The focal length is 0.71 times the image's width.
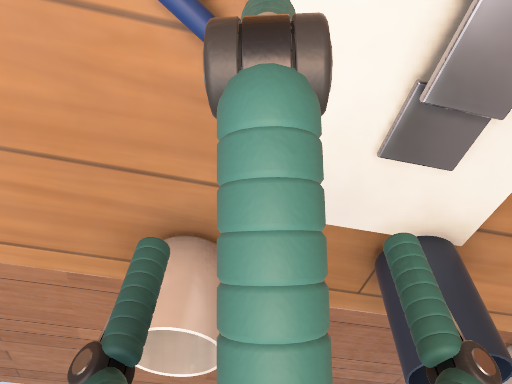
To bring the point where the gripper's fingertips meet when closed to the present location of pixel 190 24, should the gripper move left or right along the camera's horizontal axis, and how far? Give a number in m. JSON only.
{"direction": "left", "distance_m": 0.043}

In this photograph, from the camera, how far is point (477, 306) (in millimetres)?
277

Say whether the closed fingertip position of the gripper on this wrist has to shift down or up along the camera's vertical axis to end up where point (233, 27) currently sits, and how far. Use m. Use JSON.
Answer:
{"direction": "up", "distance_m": 0.020}

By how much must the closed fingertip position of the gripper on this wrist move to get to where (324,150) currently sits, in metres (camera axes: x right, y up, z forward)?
(0.043, 0.029, 0.133)

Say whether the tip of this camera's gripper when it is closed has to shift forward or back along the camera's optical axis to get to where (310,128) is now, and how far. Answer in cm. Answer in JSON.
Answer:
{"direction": "back", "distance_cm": 8.8}

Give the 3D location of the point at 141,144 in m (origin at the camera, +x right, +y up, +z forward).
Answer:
(-0.087, 0.036, 0.279)

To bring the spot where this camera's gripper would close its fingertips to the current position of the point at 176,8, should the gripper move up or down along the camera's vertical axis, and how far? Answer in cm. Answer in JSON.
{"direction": "up", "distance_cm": 9.9}

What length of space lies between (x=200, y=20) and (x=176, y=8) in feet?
0.05

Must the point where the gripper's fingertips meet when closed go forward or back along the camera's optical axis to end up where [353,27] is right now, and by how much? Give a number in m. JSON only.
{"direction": "forward", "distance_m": 0.076}

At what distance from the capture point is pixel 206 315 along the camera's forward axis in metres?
0.29

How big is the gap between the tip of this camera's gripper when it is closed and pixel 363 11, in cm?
13.1

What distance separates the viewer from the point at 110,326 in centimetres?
12.0

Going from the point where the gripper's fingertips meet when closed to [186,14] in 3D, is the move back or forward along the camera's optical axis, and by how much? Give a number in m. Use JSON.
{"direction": "forward", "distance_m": 0.070}

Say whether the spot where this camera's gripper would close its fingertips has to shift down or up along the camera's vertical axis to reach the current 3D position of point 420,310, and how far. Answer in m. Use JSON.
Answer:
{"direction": "down", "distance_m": 0.040}

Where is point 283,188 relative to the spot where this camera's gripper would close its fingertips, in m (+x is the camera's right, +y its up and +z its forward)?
(-0.003, -0.001, -0.092)

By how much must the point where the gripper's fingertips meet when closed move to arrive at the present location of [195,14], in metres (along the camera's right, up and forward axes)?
(-0.040, 0.097, 0.071)

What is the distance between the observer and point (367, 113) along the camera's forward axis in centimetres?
24.5

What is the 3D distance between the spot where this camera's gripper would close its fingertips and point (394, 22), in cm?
13.9
